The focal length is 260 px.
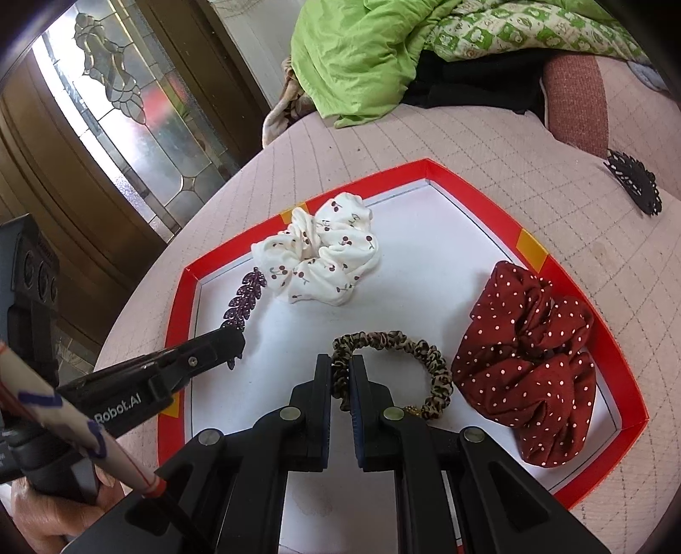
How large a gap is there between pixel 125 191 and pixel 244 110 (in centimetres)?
48.1

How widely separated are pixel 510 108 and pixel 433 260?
1.205ft

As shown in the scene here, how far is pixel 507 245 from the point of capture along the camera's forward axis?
149mm

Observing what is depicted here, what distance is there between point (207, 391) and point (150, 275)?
0.290 metres

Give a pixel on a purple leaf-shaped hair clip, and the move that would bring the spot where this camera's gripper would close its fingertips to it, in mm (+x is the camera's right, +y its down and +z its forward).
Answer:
(245,303), offset (-61, -30, 36)

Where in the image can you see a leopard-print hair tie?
(396,345)

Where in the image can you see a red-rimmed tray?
[575, 281]

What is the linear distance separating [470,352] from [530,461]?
0.065 meters

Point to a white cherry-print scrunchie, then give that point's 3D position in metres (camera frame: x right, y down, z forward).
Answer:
(324,256), at (-0.008, -0.023, 0.163)

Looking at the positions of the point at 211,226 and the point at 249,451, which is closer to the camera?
the point at 249,451

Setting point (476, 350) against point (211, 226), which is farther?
point (211, 226)

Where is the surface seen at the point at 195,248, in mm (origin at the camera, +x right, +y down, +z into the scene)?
(-193, -61, 316)

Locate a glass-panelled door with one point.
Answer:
(128, 111)

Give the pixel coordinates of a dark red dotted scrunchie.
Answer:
(528,367)

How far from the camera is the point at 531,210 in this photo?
172mm

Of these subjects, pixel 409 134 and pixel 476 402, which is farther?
pixel 409 134

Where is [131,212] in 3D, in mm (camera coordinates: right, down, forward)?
(-573, -228, 536)

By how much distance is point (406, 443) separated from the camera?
6.2 centimetres

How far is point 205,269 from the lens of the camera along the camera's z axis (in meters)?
0.240

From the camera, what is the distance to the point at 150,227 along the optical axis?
60.1 cm

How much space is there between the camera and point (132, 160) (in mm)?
492

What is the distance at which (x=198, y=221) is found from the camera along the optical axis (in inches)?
14.71

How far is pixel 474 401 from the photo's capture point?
105mm
